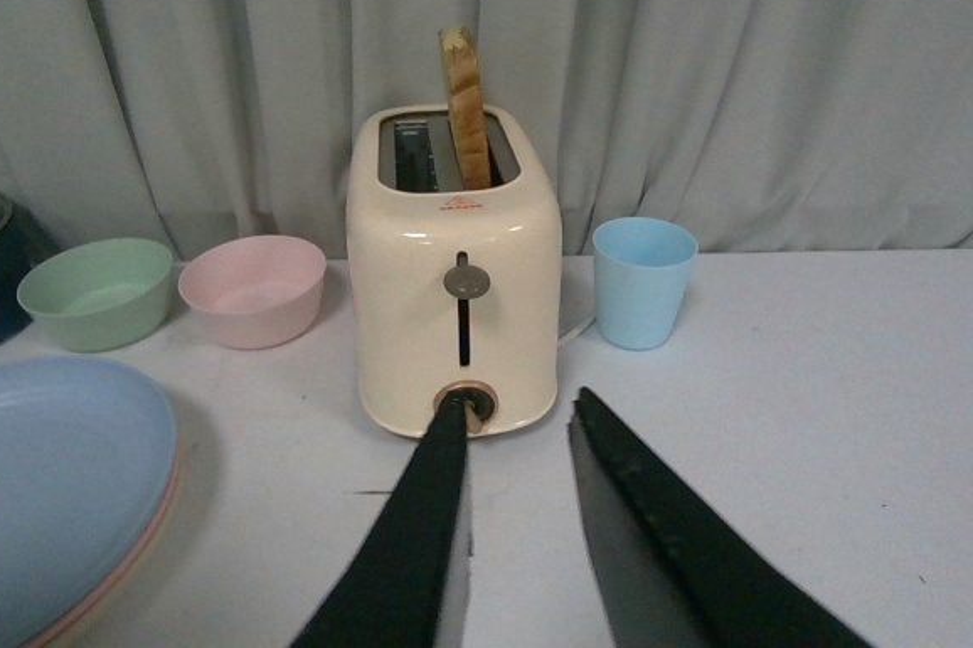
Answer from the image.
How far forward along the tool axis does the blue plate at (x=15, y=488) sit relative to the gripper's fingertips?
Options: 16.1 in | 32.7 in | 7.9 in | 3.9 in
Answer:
7.9 in
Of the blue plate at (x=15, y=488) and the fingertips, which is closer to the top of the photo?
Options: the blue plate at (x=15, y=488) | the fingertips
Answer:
the fingertips
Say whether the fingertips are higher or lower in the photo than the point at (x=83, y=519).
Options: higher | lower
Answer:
higher
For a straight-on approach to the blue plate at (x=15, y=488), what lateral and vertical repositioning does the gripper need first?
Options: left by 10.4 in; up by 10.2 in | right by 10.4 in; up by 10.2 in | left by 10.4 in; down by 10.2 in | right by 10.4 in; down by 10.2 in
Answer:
left by 10.4 in; down by 10.2 in
